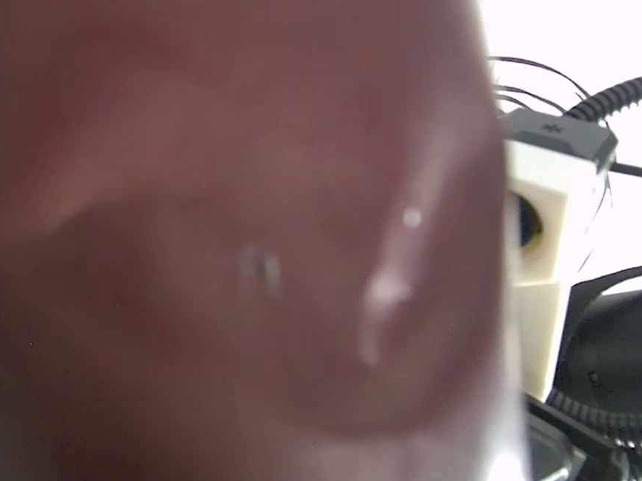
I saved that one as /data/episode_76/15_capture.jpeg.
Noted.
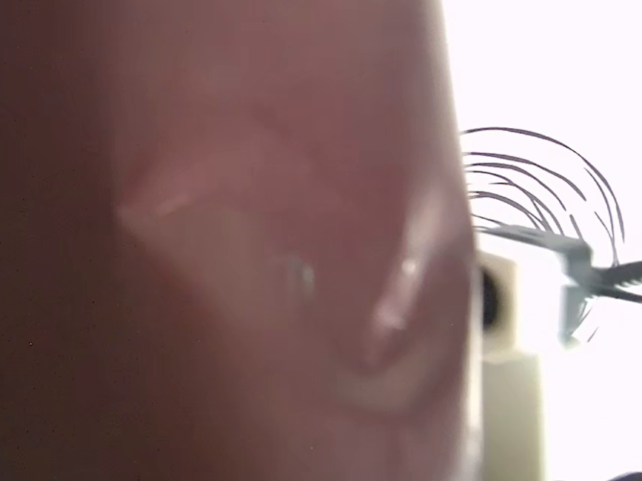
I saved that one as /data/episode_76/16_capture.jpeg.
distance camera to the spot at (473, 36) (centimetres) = 61.7
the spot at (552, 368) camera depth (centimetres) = 16.4
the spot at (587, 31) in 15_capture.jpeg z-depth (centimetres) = 62.3
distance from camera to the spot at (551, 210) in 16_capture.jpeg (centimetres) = 67.5
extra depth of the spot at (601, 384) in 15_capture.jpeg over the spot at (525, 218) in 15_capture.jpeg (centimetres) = 7.0
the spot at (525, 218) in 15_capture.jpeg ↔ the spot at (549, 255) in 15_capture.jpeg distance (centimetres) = 1.1
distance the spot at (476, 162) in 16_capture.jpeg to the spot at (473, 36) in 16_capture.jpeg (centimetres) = 13.6
